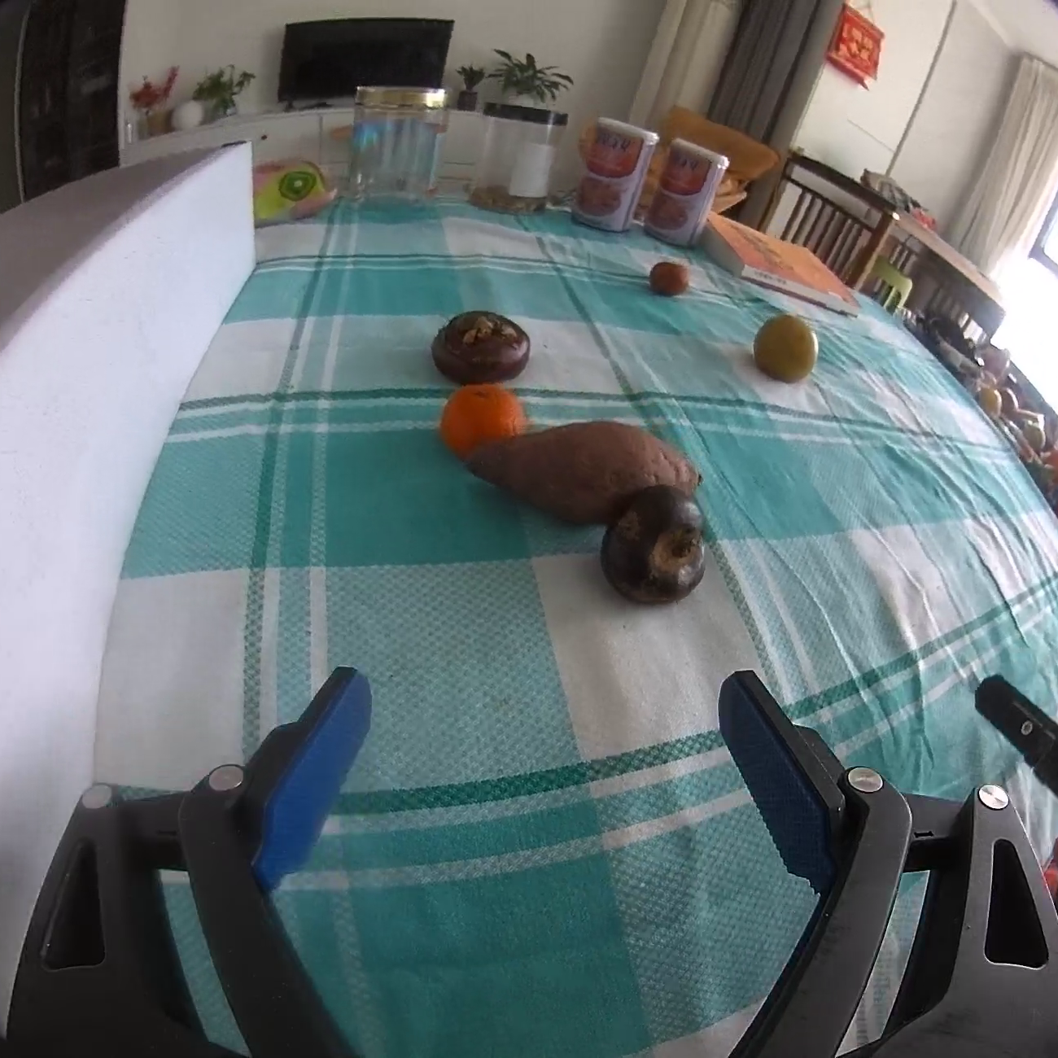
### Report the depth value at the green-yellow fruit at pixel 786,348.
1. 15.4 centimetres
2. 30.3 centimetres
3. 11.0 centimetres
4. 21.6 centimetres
2

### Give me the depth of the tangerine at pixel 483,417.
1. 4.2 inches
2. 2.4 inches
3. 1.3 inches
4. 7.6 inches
4

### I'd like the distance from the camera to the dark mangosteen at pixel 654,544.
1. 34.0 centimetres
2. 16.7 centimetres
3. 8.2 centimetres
2

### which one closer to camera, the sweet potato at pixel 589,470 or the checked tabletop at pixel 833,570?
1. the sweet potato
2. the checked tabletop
1

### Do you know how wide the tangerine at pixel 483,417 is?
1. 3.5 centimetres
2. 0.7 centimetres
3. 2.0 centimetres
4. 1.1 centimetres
1

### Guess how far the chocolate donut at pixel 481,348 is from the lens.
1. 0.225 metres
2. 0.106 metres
1

